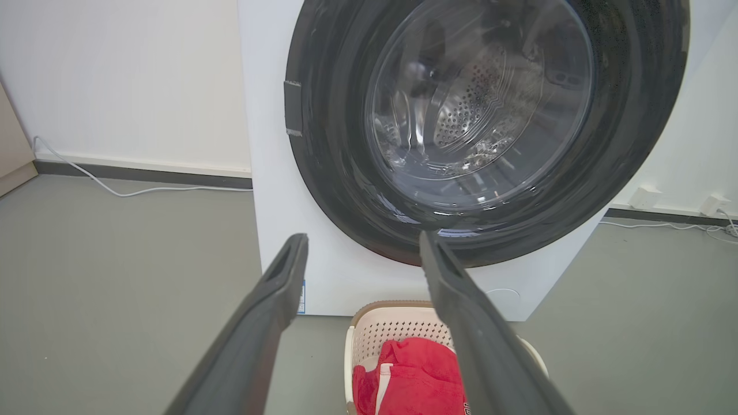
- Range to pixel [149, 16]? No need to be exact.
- About 70 cm
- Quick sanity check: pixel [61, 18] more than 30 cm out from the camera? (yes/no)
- Yes
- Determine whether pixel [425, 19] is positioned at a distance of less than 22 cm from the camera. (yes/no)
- No
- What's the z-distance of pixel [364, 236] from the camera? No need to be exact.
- About 45 cm
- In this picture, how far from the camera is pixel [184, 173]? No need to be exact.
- About 98 cm
